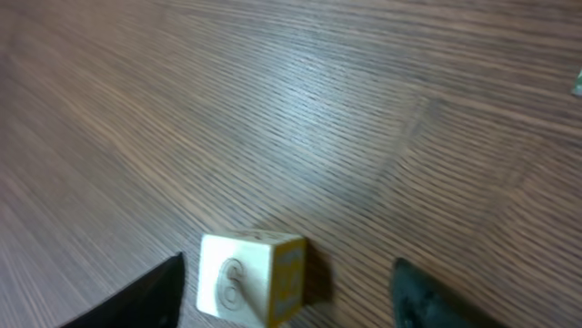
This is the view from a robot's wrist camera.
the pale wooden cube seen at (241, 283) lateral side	left
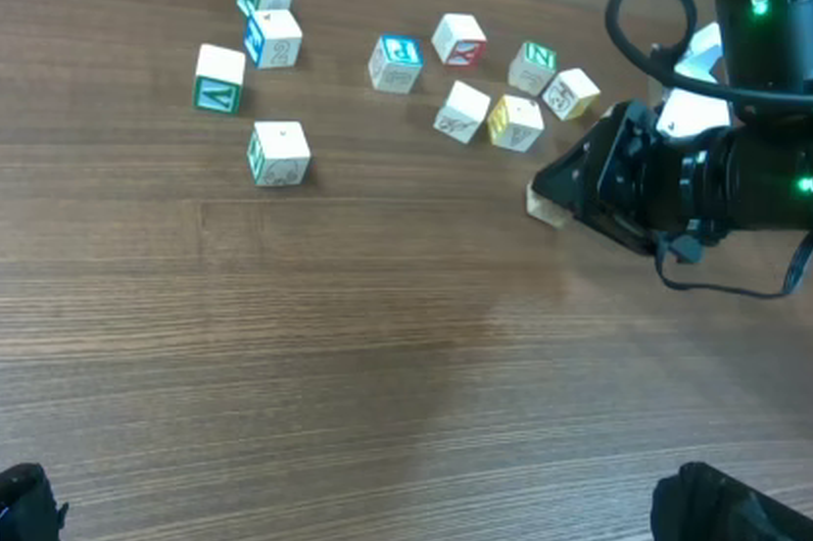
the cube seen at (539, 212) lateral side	right
